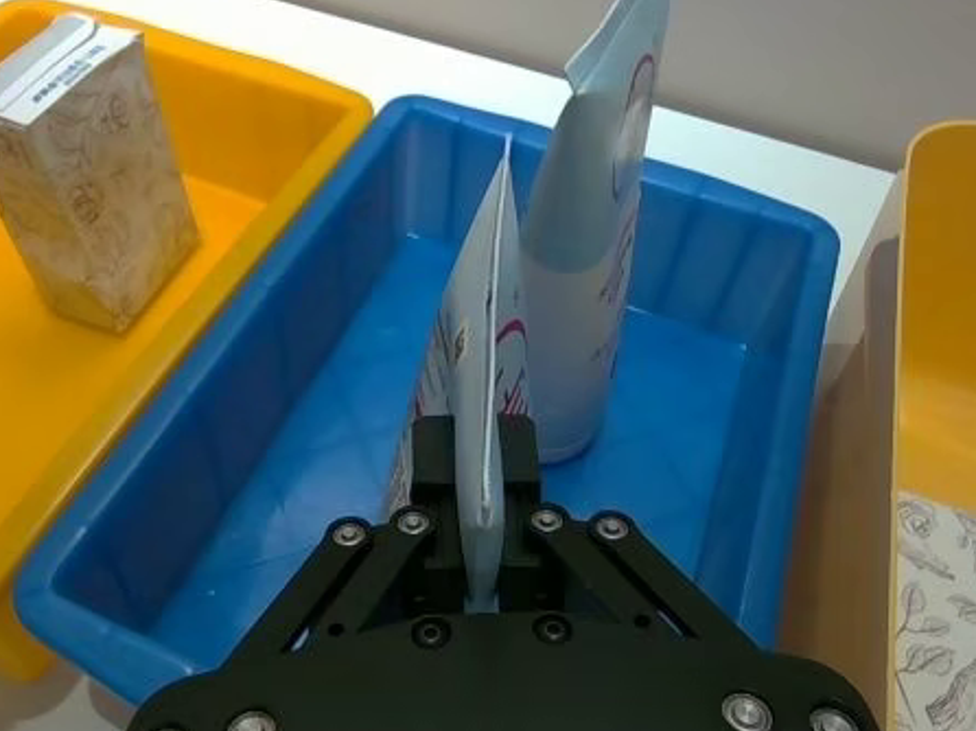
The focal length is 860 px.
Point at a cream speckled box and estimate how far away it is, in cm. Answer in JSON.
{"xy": [75, 169], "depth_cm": 28.3}
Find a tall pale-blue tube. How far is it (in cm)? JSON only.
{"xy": [600, 233], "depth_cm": 21.7}
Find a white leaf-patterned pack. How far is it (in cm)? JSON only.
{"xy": [972, 664], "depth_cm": 24.5}
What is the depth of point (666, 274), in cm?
35.2
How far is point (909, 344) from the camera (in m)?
0.342
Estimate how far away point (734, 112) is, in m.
0.479
